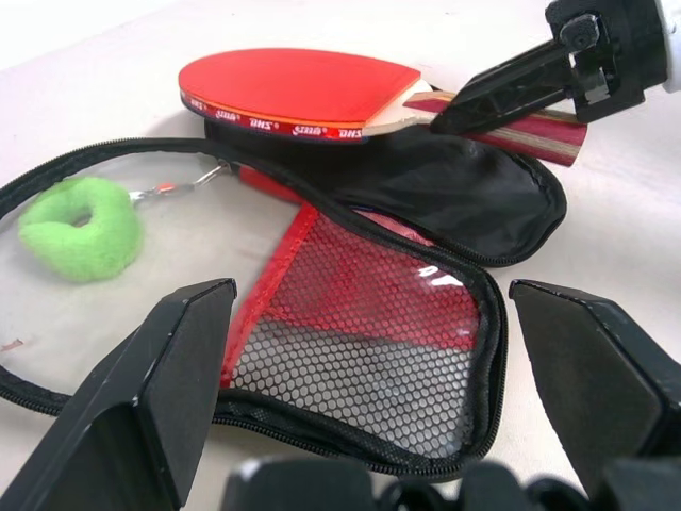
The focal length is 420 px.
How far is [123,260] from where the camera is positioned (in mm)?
189

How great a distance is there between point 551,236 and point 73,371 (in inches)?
9.80

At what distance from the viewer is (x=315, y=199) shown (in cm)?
21.9

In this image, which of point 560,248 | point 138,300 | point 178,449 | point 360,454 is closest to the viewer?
point 178,449

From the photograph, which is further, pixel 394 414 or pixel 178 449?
pixel 394 414

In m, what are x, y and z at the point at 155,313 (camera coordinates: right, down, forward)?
(-0.033, 0.010, 0.074)

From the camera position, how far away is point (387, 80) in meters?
0.27

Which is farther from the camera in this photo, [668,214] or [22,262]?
[668,214]

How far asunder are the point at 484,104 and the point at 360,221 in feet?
0.29

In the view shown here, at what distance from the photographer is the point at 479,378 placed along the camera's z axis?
6.09 inches

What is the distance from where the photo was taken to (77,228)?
0.604 feet

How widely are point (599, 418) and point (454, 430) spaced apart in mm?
80

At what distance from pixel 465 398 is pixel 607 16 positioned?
169mm

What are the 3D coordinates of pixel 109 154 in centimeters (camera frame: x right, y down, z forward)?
(-13.1, -5.8, 23.5)

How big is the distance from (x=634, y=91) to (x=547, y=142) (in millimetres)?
41

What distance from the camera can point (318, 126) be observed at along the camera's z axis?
0.718 feet

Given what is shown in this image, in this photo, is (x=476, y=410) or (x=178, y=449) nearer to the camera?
(x=178, y=449)

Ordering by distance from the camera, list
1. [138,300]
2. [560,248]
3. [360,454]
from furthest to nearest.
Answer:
1. [560,248]
2. [138,300]
3. [360,454]

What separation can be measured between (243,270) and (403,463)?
11.3 cm

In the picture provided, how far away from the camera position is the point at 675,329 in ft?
0.67

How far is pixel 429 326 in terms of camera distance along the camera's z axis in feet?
0.57

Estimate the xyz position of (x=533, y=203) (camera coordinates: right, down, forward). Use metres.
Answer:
(0.112, -0.031, 0.242)

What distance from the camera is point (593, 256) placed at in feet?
0.78
